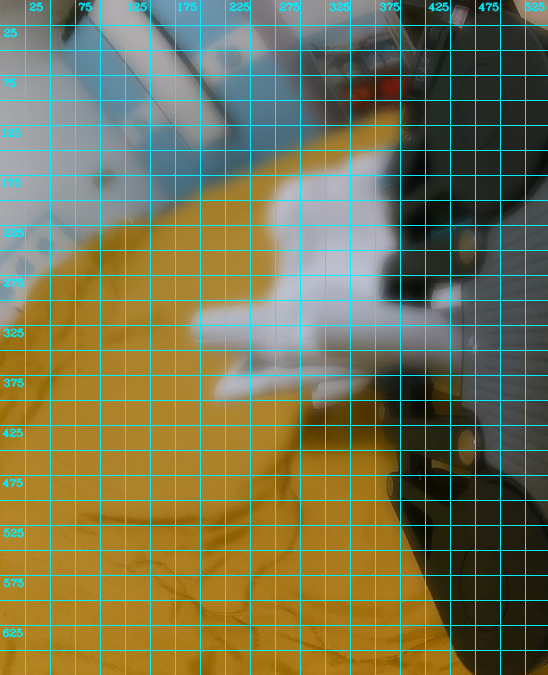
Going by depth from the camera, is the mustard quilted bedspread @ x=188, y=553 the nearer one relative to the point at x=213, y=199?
yes

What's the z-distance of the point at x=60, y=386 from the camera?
approximately 65.0 cm

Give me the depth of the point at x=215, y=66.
approximately 132.7 cm

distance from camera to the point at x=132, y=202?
approximately 197.0 cm

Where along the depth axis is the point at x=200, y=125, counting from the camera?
approximately 166.3 cm

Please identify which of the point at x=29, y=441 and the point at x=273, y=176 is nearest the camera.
the point at x=29, y=441

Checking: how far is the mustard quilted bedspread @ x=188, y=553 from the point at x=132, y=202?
approximately 222.3 cm

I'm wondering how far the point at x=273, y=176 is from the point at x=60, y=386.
approximately 68.8 cm

